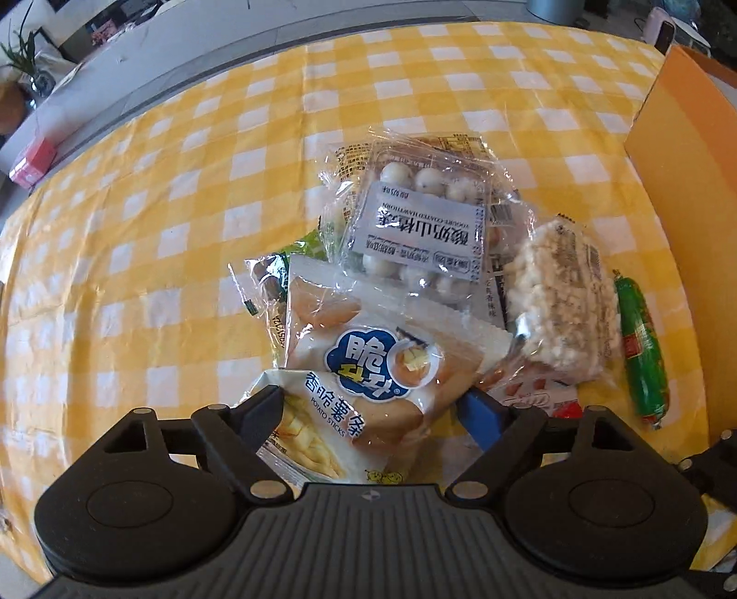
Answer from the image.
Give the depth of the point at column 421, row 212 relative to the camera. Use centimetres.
14.8 cm.
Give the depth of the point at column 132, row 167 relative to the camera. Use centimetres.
27.5 cm.
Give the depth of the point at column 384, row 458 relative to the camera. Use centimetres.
13.1 cm.
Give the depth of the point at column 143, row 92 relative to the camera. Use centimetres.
108.3 cm.
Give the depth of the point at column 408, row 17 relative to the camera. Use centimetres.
94.6 cm.
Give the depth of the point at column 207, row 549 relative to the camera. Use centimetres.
4.2 cm.
